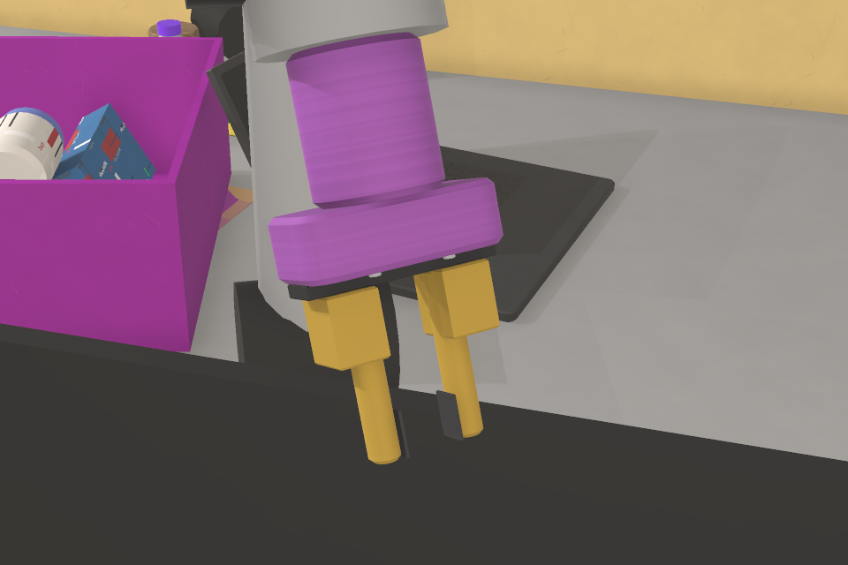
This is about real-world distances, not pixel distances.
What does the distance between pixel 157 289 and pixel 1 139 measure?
0.773 feet

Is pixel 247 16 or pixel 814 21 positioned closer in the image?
pixel 247 16

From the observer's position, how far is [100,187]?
1.003m

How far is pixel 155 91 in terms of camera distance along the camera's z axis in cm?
137.2

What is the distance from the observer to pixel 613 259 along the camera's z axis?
126.7 cm

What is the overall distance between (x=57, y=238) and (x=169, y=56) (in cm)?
39.6

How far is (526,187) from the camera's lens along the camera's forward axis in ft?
4.572

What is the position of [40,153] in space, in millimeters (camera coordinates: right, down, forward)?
(-373, -126, 1149)

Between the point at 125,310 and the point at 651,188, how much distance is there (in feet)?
2.194

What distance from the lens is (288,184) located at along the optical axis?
80.3 centimetres

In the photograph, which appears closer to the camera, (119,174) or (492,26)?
(119,174)

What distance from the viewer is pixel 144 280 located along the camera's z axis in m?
1.049

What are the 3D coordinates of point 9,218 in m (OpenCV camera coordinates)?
(-0.356, -0.055, 1.013)

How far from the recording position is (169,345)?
108.4 centimetres

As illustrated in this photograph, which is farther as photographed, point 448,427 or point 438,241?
point 448,427

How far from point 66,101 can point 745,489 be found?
3.172 ft

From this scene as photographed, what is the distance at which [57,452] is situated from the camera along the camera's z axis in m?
0.822
